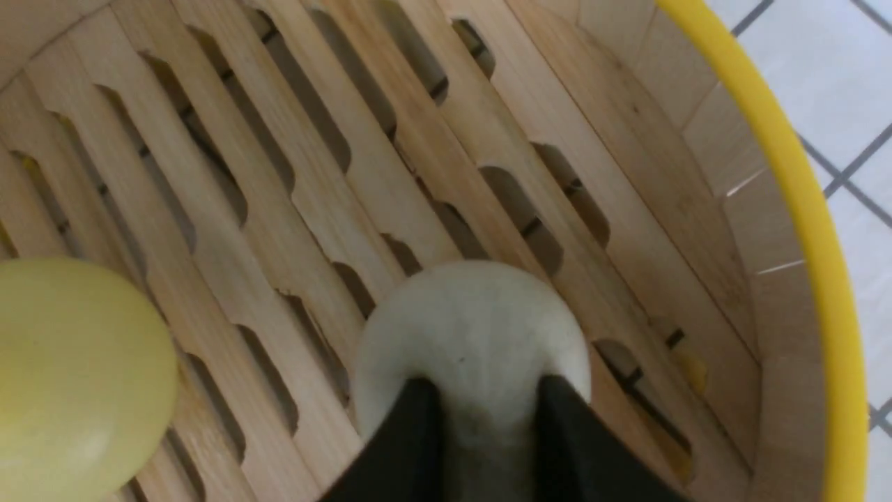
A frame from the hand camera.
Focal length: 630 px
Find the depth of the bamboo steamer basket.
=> approx. 6.4 inches
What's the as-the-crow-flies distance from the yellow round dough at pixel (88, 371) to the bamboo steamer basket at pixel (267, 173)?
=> approx. 2.5 inches
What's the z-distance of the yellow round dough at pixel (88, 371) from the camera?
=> approx. 5.0 inches
